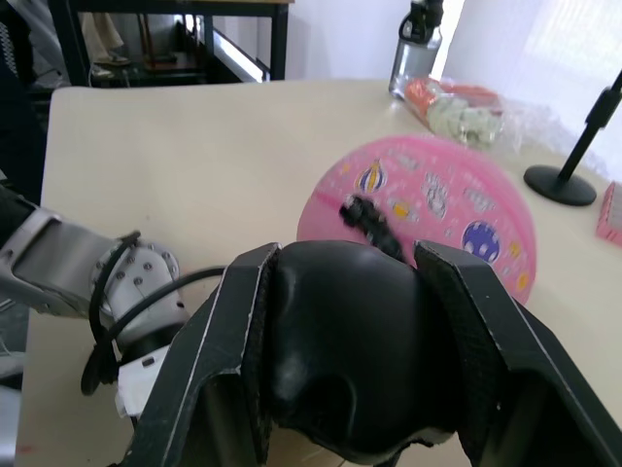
range to the spot at (460,49) - 91.9 cm
depth of the spot at (418,201) - 23.7 cm
the spot at (346,160) depth - 28.4 cm
camera-to-spot at (71,71) distance - 130.2 cm
the spot at (137,259) depth (from camera) - 26.0 cm
